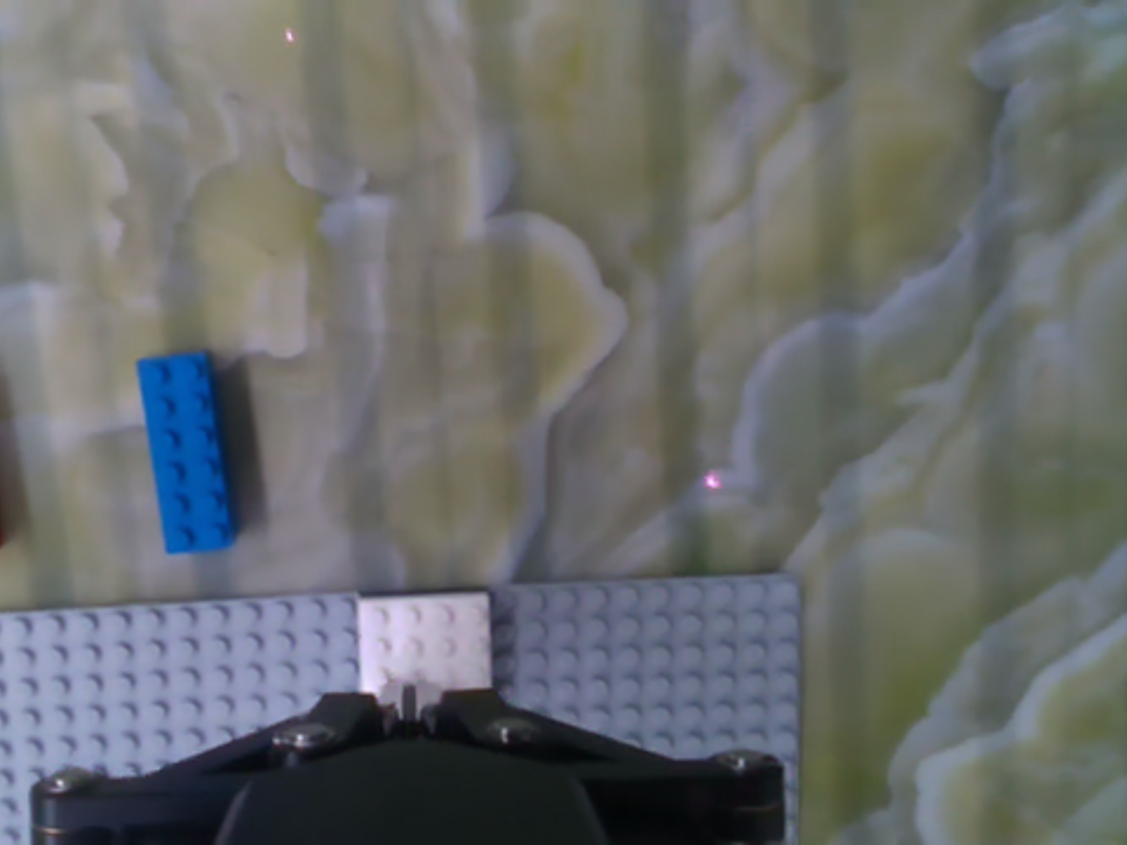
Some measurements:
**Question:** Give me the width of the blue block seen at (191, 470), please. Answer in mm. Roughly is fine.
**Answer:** Somewhere near 16 mm.

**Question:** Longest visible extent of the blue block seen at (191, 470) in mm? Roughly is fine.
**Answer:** It's 47 mm long.

